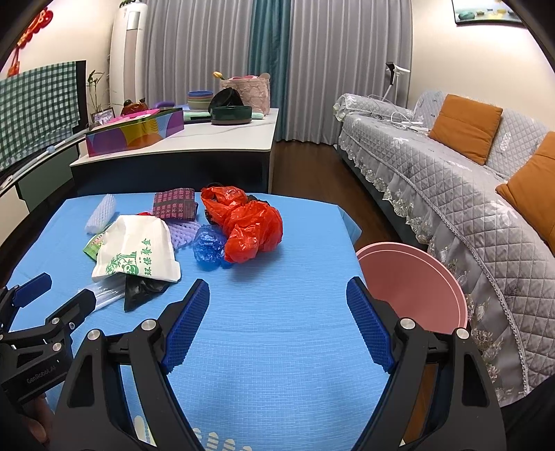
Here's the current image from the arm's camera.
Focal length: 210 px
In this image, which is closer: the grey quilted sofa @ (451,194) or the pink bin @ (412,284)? the pink bin
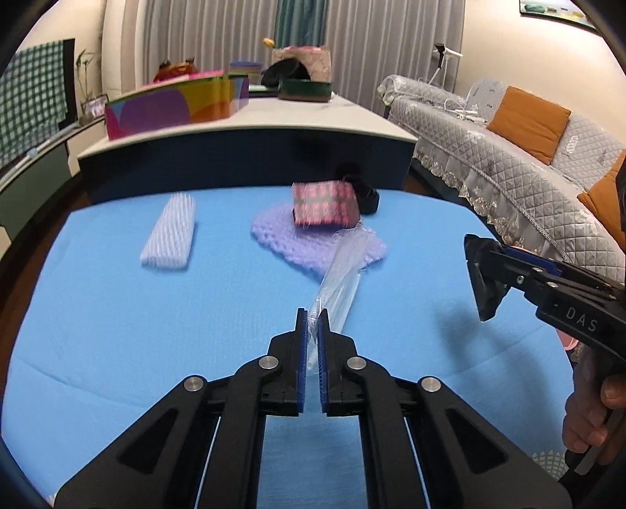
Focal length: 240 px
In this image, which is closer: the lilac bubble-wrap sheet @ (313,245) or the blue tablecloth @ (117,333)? the blue tablecloth
